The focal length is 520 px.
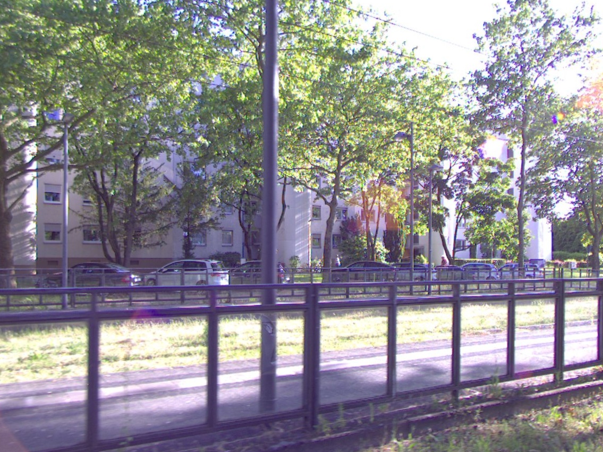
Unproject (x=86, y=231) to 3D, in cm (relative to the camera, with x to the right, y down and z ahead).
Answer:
(-1816, 48, 4354)

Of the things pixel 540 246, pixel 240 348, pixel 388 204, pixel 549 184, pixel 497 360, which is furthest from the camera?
pixel 540 246

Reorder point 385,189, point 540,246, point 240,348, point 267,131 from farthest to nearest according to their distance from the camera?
1. point 540,246
2. point 385,189
3. point 240,348
4. point 267,131

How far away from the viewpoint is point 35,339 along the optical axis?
8.64m

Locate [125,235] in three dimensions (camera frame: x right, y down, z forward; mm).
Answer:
(-13295, 647, 38870)

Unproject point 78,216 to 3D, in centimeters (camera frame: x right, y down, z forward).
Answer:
(-1675, -66, 3882)

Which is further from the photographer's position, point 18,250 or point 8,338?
point 18,250

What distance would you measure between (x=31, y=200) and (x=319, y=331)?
114ft

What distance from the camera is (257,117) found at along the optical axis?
11.7ft

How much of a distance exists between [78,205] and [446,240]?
39.4 m

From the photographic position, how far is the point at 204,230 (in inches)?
1786

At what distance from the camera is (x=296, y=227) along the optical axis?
46.5 meters

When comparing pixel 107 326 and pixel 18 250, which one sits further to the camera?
pixel 18 250

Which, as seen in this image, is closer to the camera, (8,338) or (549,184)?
(8,338)

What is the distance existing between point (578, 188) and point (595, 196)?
6.65 ft

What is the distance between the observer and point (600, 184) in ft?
146

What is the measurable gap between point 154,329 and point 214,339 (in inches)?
66.9

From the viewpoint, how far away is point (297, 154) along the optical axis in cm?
3117

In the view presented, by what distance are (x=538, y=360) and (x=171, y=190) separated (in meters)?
40.5

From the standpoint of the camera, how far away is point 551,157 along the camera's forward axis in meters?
38.2

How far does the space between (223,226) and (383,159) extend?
51.1 feet

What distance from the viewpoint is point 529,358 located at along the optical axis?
5.83m

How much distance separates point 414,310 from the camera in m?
14.1
